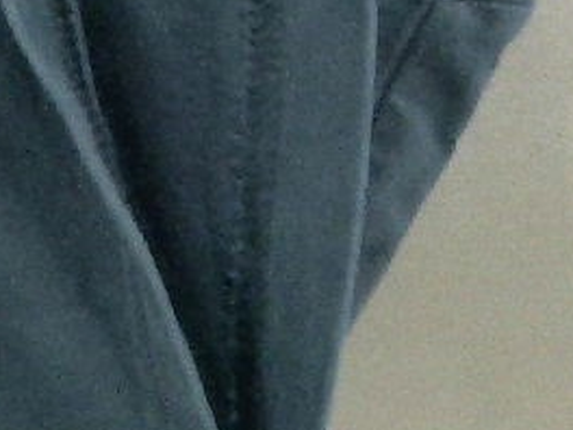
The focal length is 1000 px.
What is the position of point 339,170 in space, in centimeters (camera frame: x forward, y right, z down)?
(16.8, 0.9, -0.7)

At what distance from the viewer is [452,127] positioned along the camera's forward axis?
0.19 m

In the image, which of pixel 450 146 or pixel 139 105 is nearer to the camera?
pixel 139 105

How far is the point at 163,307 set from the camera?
0.552 ft

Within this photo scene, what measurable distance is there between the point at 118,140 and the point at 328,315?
0.151ft

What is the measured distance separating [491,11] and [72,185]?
3.27 inches

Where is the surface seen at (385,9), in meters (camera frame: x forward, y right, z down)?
(0.181, 0.018, -0.037)

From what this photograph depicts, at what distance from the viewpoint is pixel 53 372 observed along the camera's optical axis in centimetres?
18.1

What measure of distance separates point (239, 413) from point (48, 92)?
0.06 metres

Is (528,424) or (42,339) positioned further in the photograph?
(528,424)

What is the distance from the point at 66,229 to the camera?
7.06 inches

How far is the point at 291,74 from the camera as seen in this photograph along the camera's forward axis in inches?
6.50

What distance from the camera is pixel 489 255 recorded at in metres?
0.20

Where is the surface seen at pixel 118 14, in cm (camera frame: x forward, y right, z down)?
(16.8, -2.9, -3.4)

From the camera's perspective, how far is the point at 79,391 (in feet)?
0.59

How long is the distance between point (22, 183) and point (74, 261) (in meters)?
0.02

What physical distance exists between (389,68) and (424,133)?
0.01 metres

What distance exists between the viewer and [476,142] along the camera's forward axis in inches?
7.73

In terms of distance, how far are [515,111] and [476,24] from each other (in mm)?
20

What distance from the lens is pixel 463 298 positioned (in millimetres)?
199
